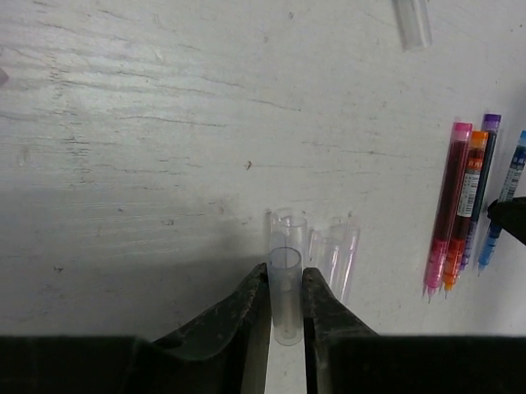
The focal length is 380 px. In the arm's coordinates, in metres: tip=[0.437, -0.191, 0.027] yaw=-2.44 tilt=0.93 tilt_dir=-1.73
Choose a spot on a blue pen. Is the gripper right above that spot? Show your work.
Blue pen: pixel (519, 158)
Going straight down, the gripper lands at: (268, 266)
Error right in the image ≈ 0.226 m
Error up in the image ≈ 0.025 m
Image right, in the arm's axes = (cos(yaw), sin(yaw)) = (cos(-2.44), sin(-2.44)) = (-0.764, -0.645)
Image up, in the arm's axes = (-sin(yaw), cos(yaw)) = (0.645, -0.764)
Move = error right · image right + error up · image up = 0.226 · (-0.764, -0.645) + 0.025 · (0.645, -0.764) = (-0.157, -0.165) m
New position = tip + move = (0.437, -0.191) + (-0.157, -0.165) = (0.280, -0.356) m
Length of the move = √((-0.157)² + (-0.165)²) = 0.228 m
Lined up (within 0.02 m)? 0.228 ≥ 0.02, so no
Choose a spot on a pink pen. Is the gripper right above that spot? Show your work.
Pink pen: pixel (459, 146)
Going straight down, the gripper lands at: (268, 266)
Error right in the image ≈ 0.146 m
Error up in the image ≈ 0.039 m
Image right, in the arm's axes = (cos(yaw), sin(yaw)) = (cos(-2.44), sin(-2.44)) = (-0.764, -0.645)
Image up, in the arm's axes = (-sin(yaw), cos(yaw)) = (0.645, -0.764)
Move = error right · image right + error up · image up = 0.146 · (-0.764, -0.645) + 0.039 · (0.645, -0.764) = (-0.086, -0.124) m
New position = tip + move = (0.437, -0.191) + (-0.086, -0.124) = (0.351, -0.315) m
Length of the move = √((-0.086)² + (-0.124)²) = 0.151 m
Lined up (within 0.02 m)? 0.151 ≥ 0.02, so no
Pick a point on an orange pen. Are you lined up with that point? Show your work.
Orange pen: pixel (478, 136)
Going straight down, the gripper lands at: (268, 266)
Error right in the image ≈ 0.174 m
Error up in the image ≈ 0.043 m
Image right, in the arm's axes = (cos(yaw), sin(yaw)) = (cos(-2.44), sin(-2.44)) = (-0.764, -0.645)
Image up, in the arm's axes = (-sin(yaw), cos(yaw)) = (0.645, -0.764)
Move = error right · image right + error up · image up = 0.174 · (-0.764, -0.645) + 0.043 · (0.645, -0.764) = (-0.105, -0.145) m
New position = tip + move = (0.437, -0.191) + (-0.105, -0.145) = (0.332, -0.336) m
Length of the move = √((-0.105)² + (-0.145)²) = 0.179 m
Lined up (within 0.02 m)? 0.179 ≥ 0.02, so no
